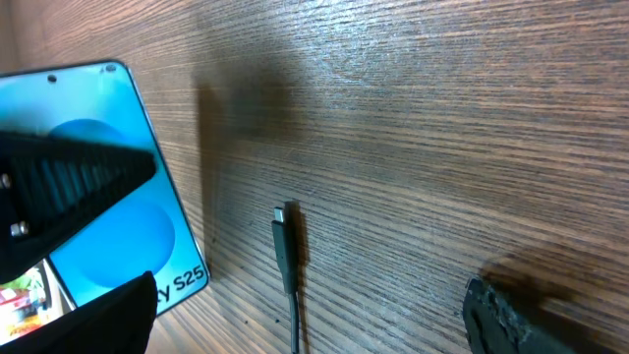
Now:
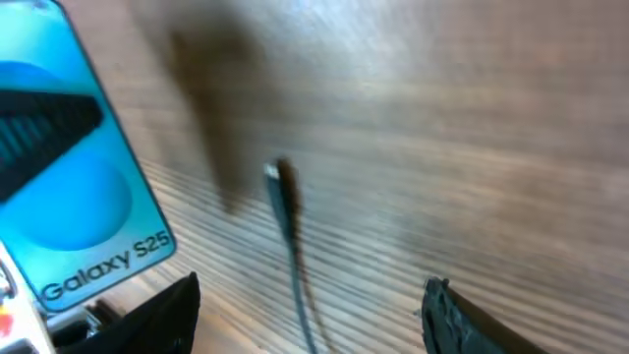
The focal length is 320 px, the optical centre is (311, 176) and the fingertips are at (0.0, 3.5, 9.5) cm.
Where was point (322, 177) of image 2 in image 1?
[331, 226]
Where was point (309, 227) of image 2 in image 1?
[313, 281]
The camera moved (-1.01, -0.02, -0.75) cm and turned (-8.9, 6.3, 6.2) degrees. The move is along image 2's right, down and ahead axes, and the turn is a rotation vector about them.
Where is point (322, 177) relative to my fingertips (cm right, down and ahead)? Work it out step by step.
Same point in image 1: (331, 226)
Lens distortion: small
Without the rotation = (331, 226) rotated by (8.9, -6.3, -6.2) degrees = (298, 175)
Parallax in x = 298 - 322 = -24 px
Pixels from centre = 298 - 311 = -13 px
Depth = (focal length * move right - pixels from centre * move ahead) / parallax = (320 * (-1.01) - (-13) * (-0.75)) / (-24) = (-323.2 - 9.75) / (-24) = -332.95 / (-24) = 13.9 cm
Right of the camera = (x - centre x) * depth / focal length = (322 - 311) * 13.9 / 320 = 0.5 cm
Down from the camera = (y - centre y) * depth / focal length = (177 - 176) * 13.9 / 320 = 0.0 cm
From the fingertips = (right, down, depth) - fingertips = (0.5, 0.0, 13.9) - (0.0, 3.5, 9.5) = (0.5, -3.5, 4.4) cm
Is that point where the fingertips would close? no
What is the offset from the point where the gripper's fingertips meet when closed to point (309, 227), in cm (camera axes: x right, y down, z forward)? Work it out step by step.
Same point in image 1: (313, 281)
Lens distortion: small
Without the rotation = (313, 281) rotated by (8.9, -6.3, -6.2) degrees = (287, 230)
Parallax in x = 287 - 309 = -22 px
Pixels from centre = 287 - 311 = -24 px
Depth = (focal length * move right - pixels from centre * move ahead) / parallax = (320 * (-1.01) - (-24) * (-0.75)) / (-22) = (-323.2 - 18) / (-22) = -341.2 / (-22) = 15.5 cm
Right of the camera = (x - centre x) * depth / focal length = (309 - 311) * 15.5 / 320 = -0.1 cm
Down from the camera = (y - centre y) * depth / focal length = (227 - 176) * 15.5 / 320 = 2.5 cm
From the fingertips = (right, down, depth) - fingertips = (-0.1, 2.5, 15.5) - (0.0, 3.5, 9.5) = (-0.1, -1.0, 6.0) cm
Is that point where the fingertips would close? no
